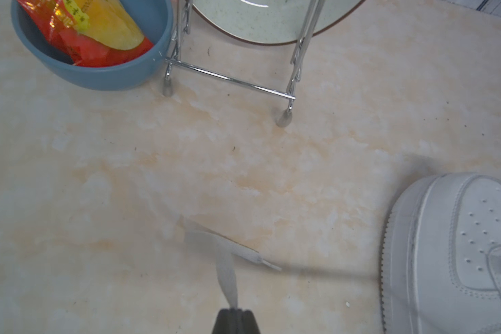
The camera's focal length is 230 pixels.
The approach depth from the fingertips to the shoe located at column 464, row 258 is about 6.0 cm.
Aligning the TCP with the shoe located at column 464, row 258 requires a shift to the right.
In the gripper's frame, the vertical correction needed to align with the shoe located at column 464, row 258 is 2.7 cm down.
